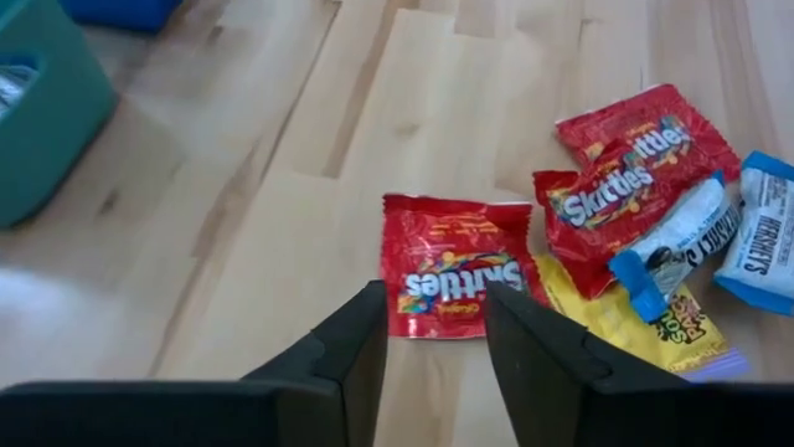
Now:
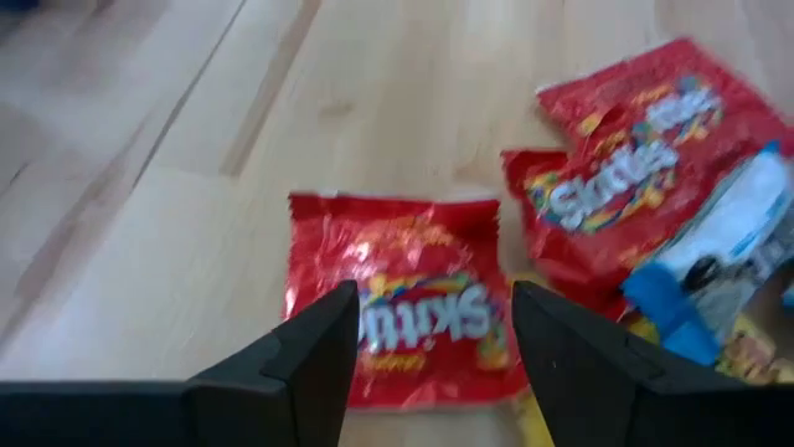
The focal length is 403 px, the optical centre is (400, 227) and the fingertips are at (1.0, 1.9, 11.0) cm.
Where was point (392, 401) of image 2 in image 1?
[457, 332]
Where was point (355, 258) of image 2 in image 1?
[432, 240]
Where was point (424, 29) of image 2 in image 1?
[473, 67]
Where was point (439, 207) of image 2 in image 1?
[490, 207]
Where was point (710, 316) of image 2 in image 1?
[662, 284]
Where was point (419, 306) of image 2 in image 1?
[476, 272]
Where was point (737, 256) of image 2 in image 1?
[682, 247]
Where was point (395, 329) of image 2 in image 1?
[460, 286]
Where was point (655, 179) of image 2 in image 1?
[636, 193]
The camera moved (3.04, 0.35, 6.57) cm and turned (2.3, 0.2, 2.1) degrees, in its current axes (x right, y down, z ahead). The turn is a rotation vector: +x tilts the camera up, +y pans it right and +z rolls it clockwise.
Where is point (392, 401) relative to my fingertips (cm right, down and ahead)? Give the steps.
Same point in image 1: (457, 332)
Lens distortion: small
Corrected for the turn = (457, 332) rotated by (-2.3, -0.2, -2.1) degrees = (460, 347)
Disparity in x = 460 - 392 = 68 px
Pixels from centre = 460 - 400 = 60 px
Depth = (focal length * move right - pixels from centre * move ahead) / disparity = (403 * 3.04 - 60 * 6.57) / 68 = (1225.12 - 394.2) / 68 = 830.92 / 68 = 12.2 cm
Right of the camera = (x - centre x) * depth / focal length = (392 - 400) * 12.2 / 403 = -0.2 cm
Down from the camera = (y - centre y) * depth / focal length = (401 - 227) * 12.2 / 403 = 5.3 cm
Offset = (right, down, depth) - fingertips = (-0.2, 5.3, 12.2) - (1.0, 1.9, 11.0) = (-1.2, 3.4, 1.2) cm
Would closing now pinch that exact spot? no
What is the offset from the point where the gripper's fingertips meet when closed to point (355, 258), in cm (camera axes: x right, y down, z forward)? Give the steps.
Same point in image 1: (432, 240)
Lens distortion: small
Corrected for the turn = (432, 240) rotated by (-2.3, -0.2, -2.1) degrees = (431, 255)
Disparity in x = 431 - 355 = 76 px
Pixels from centre = 431 - 400 = 31 px
Depth = (focal length * move right - pixels from centre * move ahead) / disparity = (403 * 3.04 - 31 * 6.57) / 76 = (1225.12 - 203.67) / 76 = 1021.45 / 76 = 13.4 cm
Right of the camera = (x - centre x) * depth / focal length = (355 - 400) * 13.4 / 403 = -1.5 cm
Down from the camera = (y - centre y) * depth / focal length = (258 - 227) * 13.4 / 403 = 1.0 cm
Offset = (right, down, depth) - fingertips = (-1.5, 1.0, 13.4) - (1.0, 1.9, 11.0) = (-2.5, -0.9, 2.4) cm
Would closing now pinch that exact spot? no
